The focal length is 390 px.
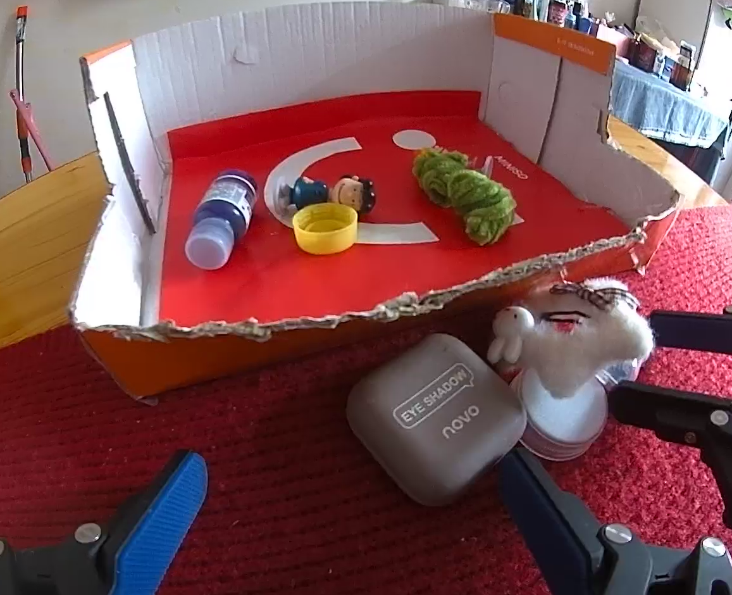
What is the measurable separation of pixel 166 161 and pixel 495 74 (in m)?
0.271

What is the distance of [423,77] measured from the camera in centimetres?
27.7

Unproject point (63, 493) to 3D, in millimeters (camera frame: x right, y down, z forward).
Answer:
(-113, 69, 97)

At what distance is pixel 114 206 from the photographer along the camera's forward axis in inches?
5.64

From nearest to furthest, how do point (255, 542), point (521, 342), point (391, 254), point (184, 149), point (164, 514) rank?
point (164, 514) < point (255, 542) < point (521, 342) < point (391, 254) < point (184, 149)

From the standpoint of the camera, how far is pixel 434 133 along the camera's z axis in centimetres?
28.5

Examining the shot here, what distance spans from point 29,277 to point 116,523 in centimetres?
22.0

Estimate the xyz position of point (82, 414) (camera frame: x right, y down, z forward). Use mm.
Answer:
(-115, 44, 121)

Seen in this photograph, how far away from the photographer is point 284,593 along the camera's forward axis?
0.282ft

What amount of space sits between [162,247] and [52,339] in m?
0.078

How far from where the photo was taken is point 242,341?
4.21 inches

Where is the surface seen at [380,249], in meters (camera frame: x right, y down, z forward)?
(0.007, -0.023, 0.181)

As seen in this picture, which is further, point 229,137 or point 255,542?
point 229,137

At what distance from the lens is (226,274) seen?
17.0cm

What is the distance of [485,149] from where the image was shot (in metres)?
0.273

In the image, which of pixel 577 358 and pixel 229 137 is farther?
pixel 229 137

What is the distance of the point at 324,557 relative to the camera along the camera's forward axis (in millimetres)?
94

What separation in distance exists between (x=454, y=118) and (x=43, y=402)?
34.8 centimetres

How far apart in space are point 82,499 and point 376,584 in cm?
10.8

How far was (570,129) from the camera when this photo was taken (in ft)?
0.729

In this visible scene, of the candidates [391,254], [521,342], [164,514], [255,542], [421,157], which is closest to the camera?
[164,514]

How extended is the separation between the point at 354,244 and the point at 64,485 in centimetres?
16.6

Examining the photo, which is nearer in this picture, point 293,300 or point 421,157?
point 293,300
